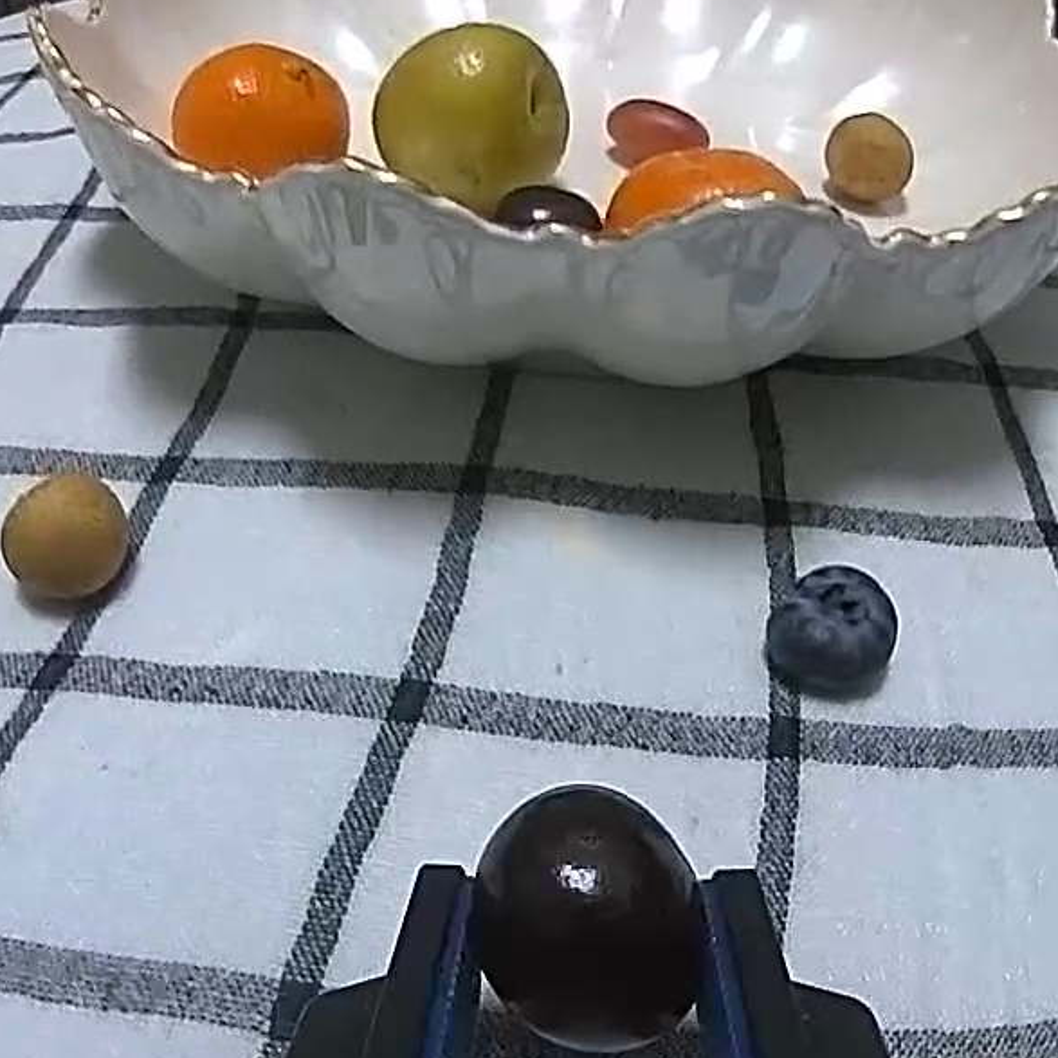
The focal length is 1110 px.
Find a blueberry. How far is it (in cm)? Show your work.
Location: (835, 628)
Edges: (830, 565), (830, 698)
Size in pixels = 698 − 565 = 133 px
Physical size ≈ 2.2 cm
Depth = focal length × physical size ÷ size in pixels = 1110 × 2.2 ÷ 133 = 18.4 cm
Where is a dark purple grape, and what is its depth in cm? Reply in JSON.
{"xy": [586, 916], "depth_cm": 10.6}
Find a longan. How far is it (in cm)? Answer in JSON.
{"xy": [65, 532], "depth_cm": 17.3}
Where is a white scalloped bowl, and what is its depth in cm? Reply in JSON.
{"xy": [923, 274], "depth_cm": 18.3}
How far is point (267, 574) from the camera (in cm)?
19.2
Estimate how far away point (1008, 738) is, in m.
0.178
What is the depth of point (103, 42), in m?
0.229
